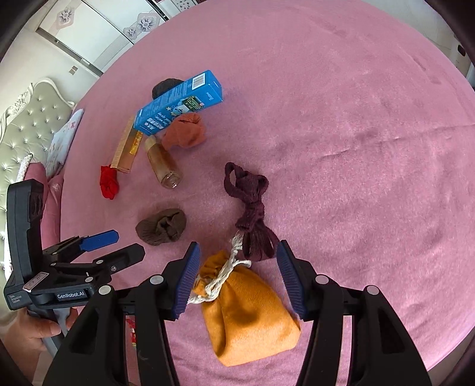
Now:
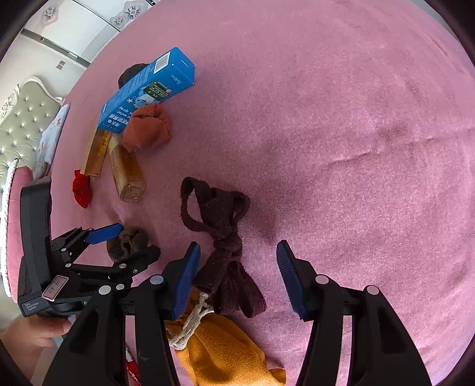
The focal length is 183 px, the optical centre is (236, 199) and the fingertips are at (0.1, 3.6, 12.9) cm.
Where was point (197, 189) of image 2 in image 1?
[236, 170]
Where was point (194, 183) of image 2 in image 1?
[234, 166]
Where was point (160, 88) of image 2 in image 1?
[195, 101]
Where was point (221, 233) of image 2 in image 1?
[252, 198]
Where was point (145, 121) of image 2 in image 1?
[187, 125]
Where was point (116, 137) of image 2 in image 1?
[154, 138]
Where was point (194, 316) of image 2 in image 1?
[228, 265]
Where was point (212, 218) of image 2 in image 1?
[245, 188]
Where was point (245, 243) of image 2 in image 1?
[266, 210]
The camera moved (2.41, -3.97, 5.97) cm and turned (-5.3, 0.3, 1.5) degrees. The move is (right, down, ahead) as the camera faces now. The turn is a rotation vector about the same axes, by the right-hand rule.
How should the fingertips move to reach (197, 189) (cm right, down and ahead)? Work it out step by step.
In image 1: (236, 170)
Lens distortion: small
Without the rotation = (236, 170) rotated by (5.3, -0.3, -1.5) degrees = (234, 152)
Shift in x = 234 - 197 = 37 px
Pixels from centre = 234 - 236 = -2 px
Depth = (focal length · move right - pixels from centre · move ahead) / shift = (183 · 2.41 - (-2) · 5.97) / 37 = (441.03 - (-11.94)) / 37 = 452.97 / 37 = 12.2 cm
Right of the camera = (x - centre x) · depth / focal length = (197 - 236) · 12.2 / 183 = -2.6 cm
Down from the camera = (y - centre y) · depth / focal length = (189 - 199) · 12.2 / 183 = -0.7 cm
Offset = (right, down, depth) - fingertips = (-2.6, -0.7, 12.2) - (0.1, 3.6, 12.9) = (-2.7, -4.3, -0.7) cm
Would closing now pinch that exact spot? no
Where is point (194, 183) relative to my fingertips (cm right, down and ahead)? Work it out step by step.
In image 1: (234, 166)
Lens distortion: small
Without the rotation = (234, 166) rotated by (5.3, -0.3, -1.5) degrees = (232, 148)
Shift in x = 232 - 194 = 38 px
Pixels from centre = 232 - 236 = -4 px
Depth = (focal length · move right - pixels from centre · move ahead) / shift = (183 · 2.41 - (-4) · 5.97) / 38 = (441.03 - (-23.88)) / 38 = 464.91 / 38 = 12.2 cm
Right of the camera = (x - centre x) · depth / focal length = (194 - 236) · 12.2 / 183 = -2.8 cm
Down from the camera = (y - centre y) · depth / focal length = (183 - 199) · 12.2 / 183 = -1.1 cm
Offset = (right, down, depth) - fingertips = (-2.8, -1.1, 12.2) - (0.1, 3.6, 12.9) = (-2.9, -4.7, -0.7) cm
Would closing now pinch that exact spot? no
